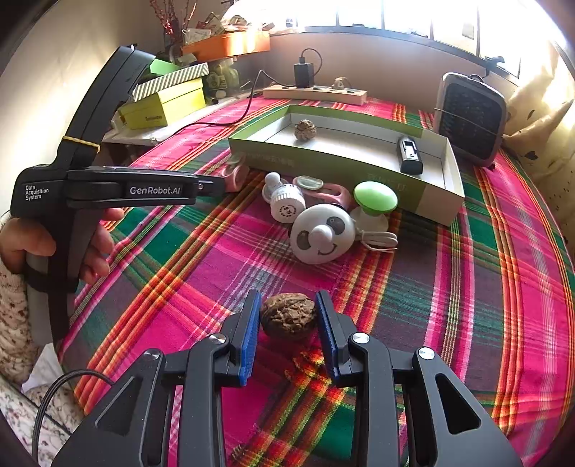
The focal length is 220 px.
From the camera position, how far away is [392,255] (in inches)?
5.82

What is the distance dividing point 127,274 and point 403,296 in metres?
0.215

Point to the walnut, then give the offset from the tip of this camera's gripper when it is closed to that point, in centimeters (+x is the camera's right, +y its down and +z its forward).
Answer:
(288, 316), offset (0.0, 0.0, -2.8)

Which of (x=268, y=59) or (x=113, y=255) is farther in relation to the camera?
(x=268, y=59)

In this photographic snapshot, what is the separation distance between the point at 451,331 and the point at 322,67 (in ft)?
2.351

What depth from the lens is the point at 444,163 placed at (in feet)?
0.686

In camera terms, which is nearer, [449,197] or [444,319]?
[444,319]

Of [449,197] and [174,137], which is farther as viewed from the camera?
[174,137]

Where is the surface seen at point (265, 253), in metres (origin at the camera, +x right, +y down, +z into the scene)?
(-0.015, 0.009, 0.159)

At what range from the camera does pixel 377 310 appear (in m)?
0.123

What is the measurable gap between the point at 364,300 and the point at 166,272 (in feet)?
0.477

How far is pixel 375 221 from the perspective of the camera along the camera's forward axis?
0.494ft

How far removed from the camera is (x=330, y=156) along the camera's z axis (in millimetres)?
175

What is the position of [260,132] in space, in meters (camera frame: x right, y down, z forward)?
(-0.033, -0.141, 0.263)

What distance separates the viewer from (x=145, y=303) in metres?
0.136

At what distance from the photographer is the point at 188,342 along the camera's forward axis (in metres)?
0.117

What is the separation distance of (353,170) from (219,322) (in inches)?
6.11

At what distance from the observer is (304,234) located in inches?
5.70
